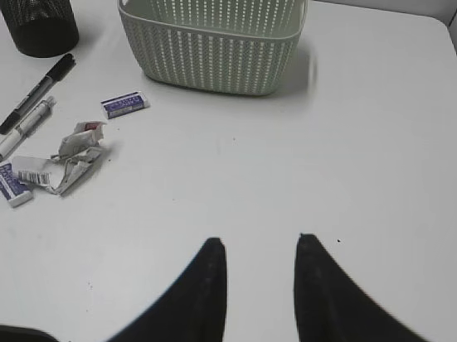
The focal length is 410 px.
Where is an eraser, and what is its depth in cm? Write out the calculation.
Position in the image: (122, 105)
Endpoints: (104, 111), (145, 98)
Size in the image = √((145 − 104)² + (111 − 98)²) = 43 px
Real size ≈ 4.6 cm
Depth = focal length × real size / size in the image = 410 × 4.6 / 43 = 43.9 cm
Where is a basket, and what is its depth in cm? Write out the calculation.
Position in the image: (221, 45)
Endpoints: (131, 47), (295, 47)
Size in the image = 295 − 131 = 164 px
Real size ≈ 18.4 cm
Depth = focal length × real size / size in the image = 410 × 18.4 / 164 = 46.0 cm
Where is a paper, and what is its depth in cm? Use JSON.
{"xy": [55, 174], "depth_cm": 39.7}
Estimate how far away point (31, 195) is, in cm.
38.0
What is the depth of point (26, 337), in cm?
30.7
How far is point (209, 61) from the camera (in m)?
0.448
